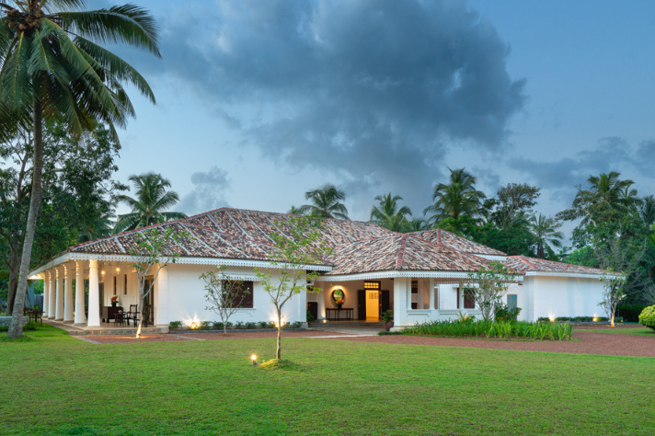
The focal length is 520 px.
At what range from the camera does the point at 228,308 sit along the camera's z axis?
66.2 feet

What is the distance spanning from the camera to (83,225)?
25.6 m

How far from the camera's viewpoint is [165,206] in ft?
131

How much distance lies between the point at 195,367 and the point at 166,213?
3190cm

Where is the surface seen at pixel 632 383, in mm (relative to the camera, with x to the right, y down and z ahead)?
(4724, 2559, 8261)

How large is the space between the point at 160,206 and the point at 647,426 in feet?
124

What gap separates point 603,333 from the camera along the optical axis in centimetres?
2053

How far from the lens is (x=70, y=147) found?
77.9 ft

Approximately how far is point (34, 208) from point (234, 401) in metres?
11.2

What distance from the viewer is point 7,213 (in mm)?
21933

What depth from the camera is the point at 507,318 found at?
68.2 ft

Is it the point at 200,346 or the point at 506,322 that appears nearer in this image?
the point at 200,346

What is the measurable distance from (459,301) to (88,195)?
18.3 metres

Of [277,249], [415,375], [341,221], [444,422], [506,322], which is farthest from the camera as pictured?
[341,221]

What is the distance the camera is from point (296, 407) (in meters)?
6.19

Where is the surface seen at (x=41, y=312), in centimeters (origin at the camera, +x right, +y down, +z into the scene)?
(-1157, 382, 2093)

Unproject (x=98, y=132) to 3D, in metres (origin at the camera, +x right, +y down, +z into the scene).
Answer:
(-10.49, -3.90, 23.66)

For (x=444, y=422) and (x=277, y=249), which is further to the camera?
(x=277, y=249)

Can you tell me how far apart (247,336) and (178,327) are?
3150mm

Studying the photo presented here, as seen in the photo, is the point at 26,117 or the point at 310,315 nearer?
the point at 26,117

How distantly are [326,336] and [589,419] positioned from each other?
1291cm

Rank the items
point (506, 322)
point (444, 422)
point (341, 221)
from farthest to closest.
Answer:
point (341, 221) > point (506, 322) > point (444, 422)

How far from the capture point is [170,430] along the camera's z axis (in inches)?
200
